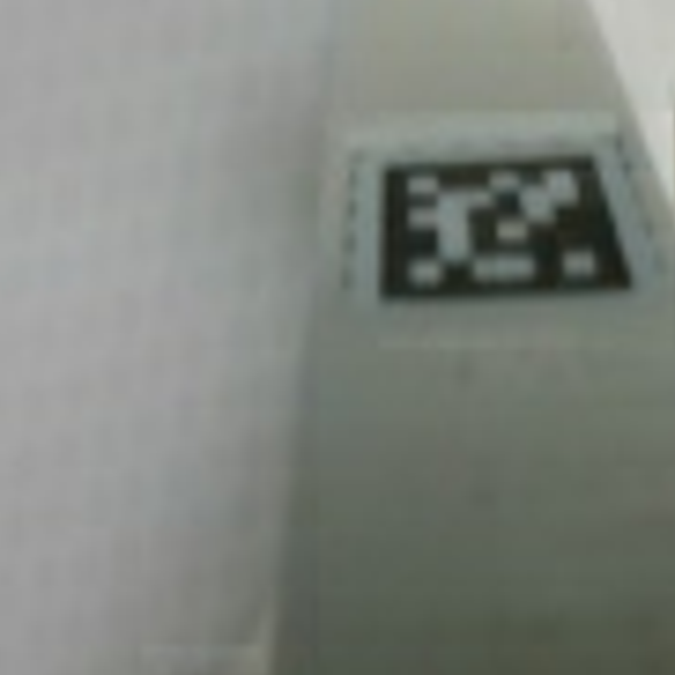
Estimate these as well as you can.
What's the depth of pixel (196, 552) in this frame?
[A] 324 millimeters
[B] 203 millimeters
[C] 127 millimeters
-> B
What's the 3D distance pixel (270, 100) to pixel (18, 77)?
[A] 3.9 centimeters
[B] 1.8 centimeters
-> A
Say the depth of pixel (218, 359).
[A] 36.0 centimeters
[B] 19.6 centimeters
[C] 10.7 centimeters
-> B
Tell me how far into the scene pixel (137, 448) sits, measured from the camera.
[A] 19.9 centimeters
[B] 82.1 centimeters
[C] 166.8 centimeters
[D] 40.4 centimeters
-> A
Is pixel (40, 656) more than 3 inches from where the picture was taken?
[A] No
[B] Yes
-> B
